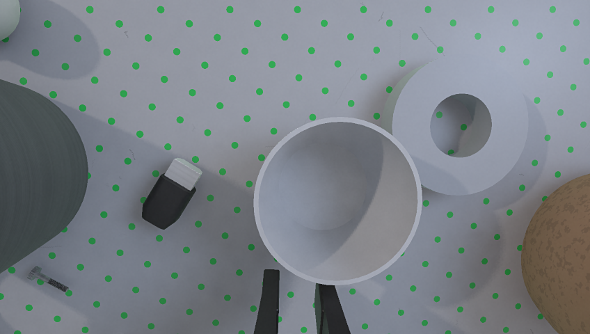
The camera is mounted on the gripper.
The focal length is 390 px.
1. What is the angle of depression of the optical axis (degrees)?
83
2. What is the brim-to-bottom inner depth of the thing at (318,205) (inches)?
2
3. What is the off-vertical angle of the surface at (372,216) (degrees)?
18
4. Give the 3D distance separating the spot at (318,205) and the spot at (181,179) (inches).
3
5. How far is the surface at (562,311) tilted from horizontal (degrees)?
87
